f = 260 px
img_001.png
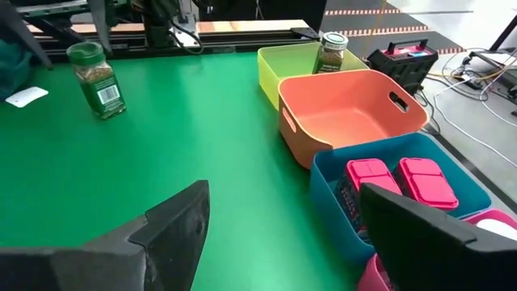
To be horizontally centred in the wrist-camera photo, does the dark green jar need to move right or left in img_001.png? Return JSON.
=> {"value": "right"}
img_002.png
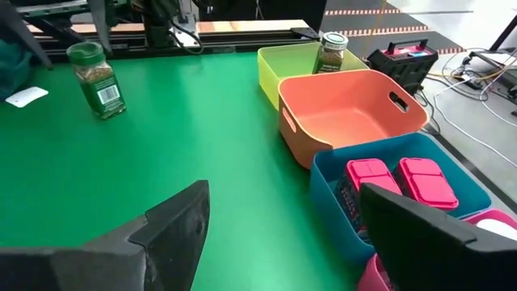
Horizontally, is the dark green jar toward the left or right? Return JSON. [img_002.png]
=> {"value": "left"}
